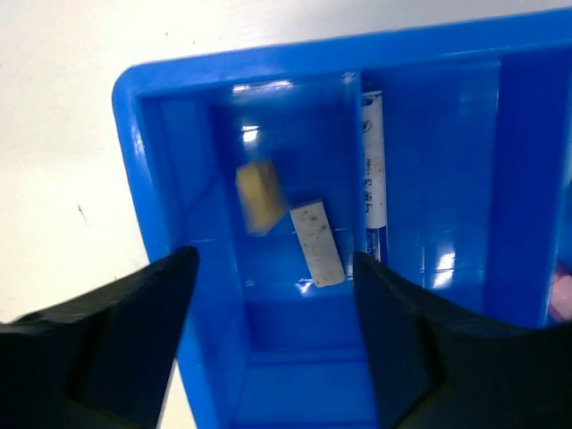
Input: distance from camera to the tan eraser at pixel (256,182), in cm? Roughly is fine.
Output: 20 centimetres
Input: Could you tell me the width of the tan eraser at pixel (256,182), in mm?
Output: 24 millimetres
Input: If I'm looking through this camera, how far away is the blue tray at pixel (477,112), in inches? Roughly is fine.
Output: 7 inches
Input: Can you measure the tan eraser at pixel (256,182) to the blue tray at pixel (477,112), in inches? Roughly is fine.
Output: 5 inches
